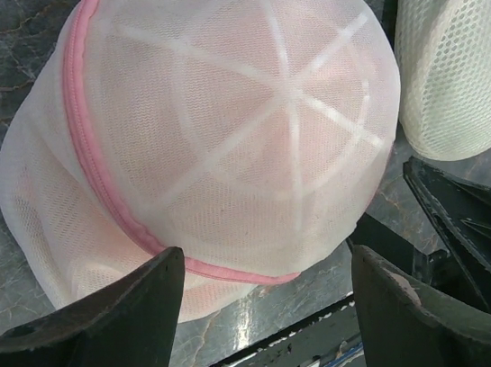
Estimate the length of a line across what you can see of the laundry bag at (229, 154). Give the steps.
Actual size ≈ 17.3 cm
Endpoints: (0, 154), (389, 154)
Apparent size = 389 - 0 = 389 px
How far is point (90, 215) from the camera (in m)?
0.147
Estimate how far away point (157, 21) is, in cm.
13.6
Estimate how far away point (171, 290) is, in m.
0.127
